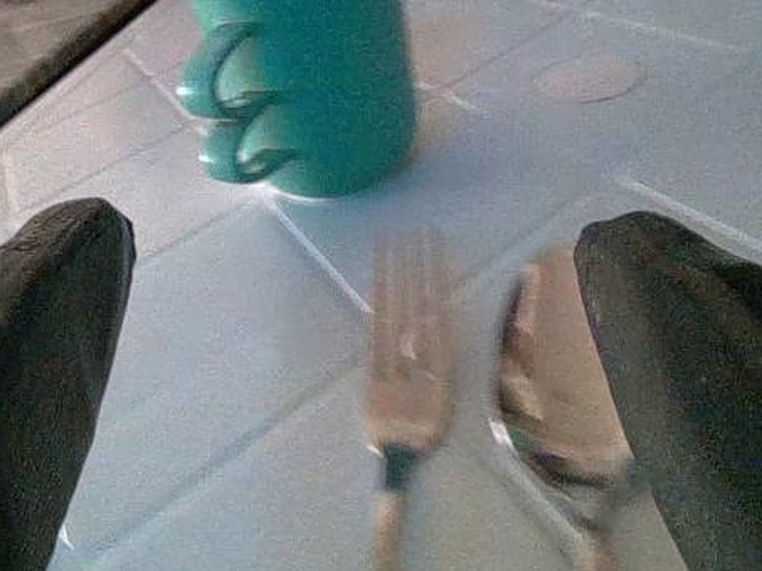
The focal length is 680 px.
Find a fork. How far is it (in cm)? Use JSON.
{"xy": [411, 405], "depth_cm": 17.9}
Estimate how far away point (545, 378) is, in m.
0.159
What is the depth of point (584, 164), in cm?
25.0
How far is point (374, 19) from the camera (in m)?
0.228
